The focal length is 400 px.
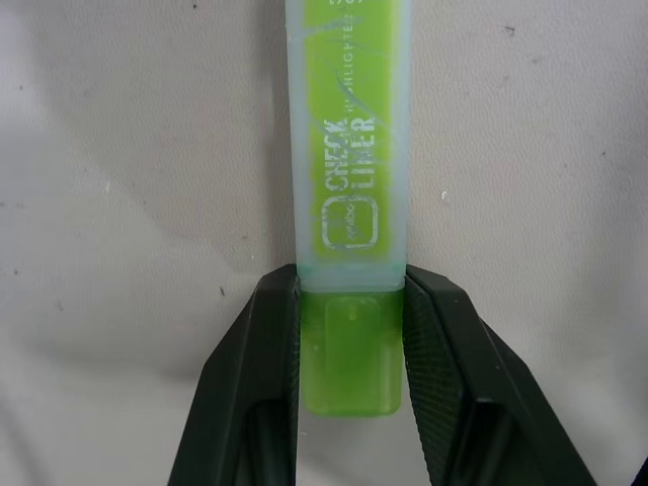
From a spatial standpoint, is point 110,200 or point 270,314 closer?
point 270,314

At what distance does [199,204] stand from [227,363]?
0.054 m

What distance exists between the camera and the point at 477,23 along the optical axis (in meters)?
0.092

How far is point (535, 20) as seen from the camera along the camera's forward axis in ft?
0.299

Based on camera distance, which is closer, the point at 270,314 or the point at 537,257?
the point at 270,314

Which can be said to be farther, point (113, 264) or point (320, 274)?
point (113, 264)

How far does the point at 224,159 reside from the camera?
102 mm

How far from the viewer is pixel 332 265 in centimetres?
8.4

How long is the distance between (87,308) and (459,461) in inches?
4.16

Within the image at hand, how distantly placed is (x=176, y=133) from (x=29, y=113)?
0.038 meters

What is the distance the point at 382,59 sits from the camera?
74 mm

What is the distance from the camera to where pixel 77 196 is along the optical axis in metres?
0.106

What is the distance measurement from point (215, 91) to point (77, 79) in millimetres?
34

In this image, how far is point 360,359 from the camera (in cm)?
9.0

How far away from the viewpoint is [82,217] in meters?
0.108

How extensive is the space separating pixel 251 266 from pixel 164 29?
0.062 meters

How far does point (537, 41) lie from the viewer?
9.2 cm

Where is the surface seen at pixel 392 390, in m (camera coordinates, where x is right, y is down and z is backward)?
(0.016, 0.034, -0.092)

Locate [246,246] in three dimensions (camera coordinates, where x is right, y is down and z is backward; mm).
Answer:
(-21, 0, -109)

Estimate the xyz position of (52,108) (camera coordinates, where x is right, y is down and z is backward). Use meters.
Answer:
(-0.068, -0.035, -0.100)

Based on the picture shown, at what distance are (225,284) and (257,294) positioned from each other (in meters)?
0.042
